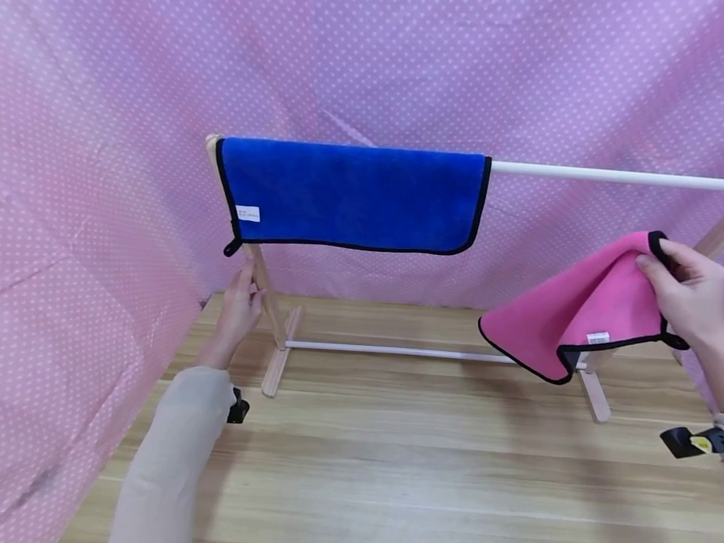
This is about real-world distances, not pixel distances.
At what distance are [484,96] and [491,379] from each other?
1.745ft

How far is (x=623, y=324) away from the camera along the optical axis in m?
0.36

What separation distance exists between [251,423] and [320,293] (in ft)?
1.03

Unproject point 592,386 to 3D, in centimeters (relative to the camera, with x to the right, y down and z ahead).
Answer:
(42.4, 23.6, 62.4)

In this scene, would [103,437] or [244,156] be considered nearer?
[244,156]

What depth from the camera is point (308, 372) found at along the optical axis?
680mm

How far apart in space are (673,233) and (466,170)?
0.47 meters

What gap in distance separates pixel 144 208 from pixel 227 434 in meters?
0.44

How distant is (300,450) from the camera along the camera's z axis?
22.59 inches

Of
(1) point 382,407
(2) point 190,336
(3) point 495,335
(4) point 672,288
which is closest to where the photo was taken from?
(4) point 672,288

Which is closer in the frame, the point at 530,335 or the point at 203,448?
the point at 203,448

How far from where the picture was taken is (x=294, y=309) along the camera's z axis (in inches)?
31.08

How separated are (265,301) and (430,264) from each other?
0.31m

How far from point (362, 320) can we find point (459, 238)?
38.9 cm

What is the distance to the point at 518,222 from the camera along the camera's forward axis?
0.56 m

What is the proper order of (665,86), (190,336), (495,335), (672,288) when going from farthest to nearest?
1. (190,336)
2. (495,335)
3. (665,86)
4. (672,288)

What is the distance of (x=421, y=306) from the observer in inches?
31.88

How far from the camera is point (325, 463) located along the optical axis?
55.6 centimetres

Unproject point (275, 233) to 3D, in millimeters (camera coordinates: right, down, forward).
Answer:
(-109, -53, 465)

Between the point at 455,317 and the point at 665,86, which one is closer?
the point at 665,86

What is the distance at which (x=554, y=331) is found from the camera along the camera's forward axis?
0.47 m

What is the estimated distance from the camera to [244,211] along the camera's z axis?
0.44 m

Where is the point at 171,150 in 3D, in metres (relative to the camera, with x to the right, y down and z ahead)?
(-0.290, -0.206, 0.573)
